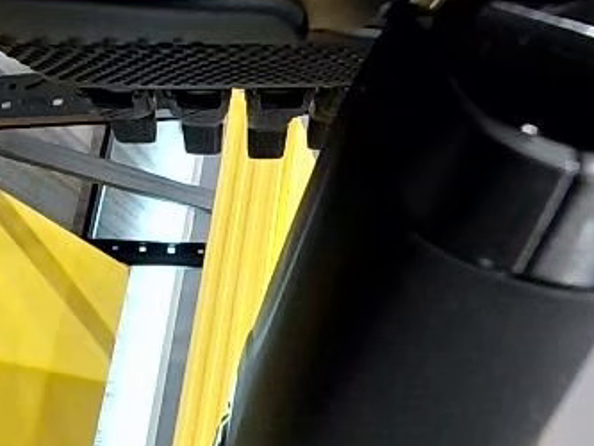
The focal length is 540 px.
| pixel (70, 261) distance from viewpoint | 731 millimetres |
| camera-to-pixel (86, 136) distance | 1033 millimetres |
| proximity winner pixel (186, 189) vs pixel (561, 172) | Pixel (561, 172) |
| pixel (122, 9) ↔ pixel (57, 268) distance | 723 millimetres |
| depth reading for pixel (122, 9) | 59 millimetres |
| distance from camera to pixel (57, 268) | 710 millimetres |
